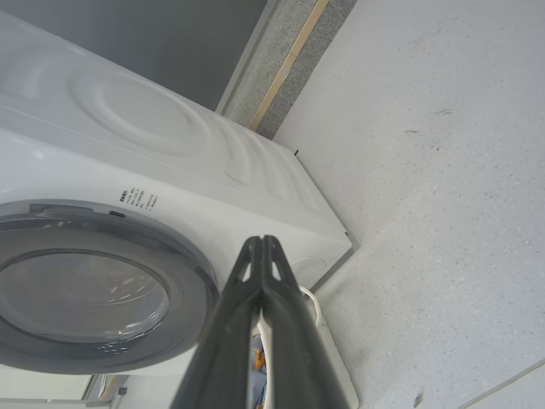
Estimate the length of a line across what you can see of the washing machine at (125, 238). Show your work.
True span: about 68.4 cm
Edge pixels: (125, 69), (125, 372)
Span in pixels = 372 - 69 = 303 px
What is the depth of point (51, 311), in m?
0.543
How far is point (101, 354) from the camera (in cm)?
61.9
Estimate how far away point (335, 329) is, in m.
0.609
